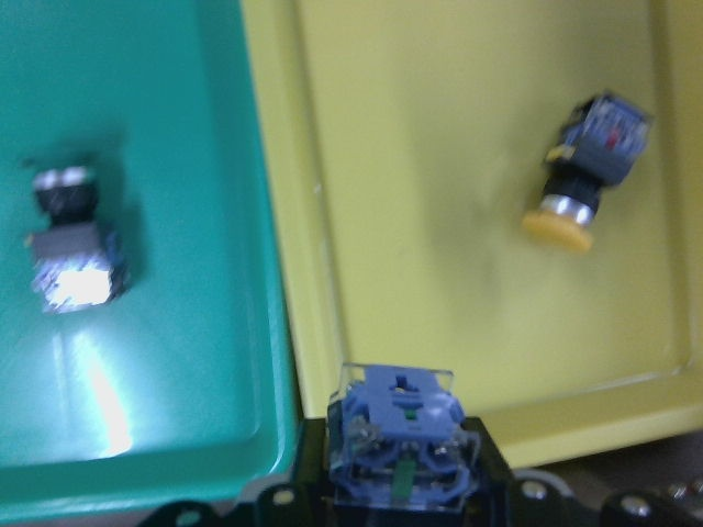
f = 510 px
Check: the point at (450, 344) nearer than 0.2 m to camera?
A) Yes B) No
B) No
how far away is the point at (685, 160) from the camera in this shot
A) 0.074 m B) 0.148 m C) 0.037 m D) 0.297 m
D) 0.297 m
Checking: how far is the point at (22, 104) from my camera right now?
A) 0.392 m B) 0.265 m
B) 0.265 m
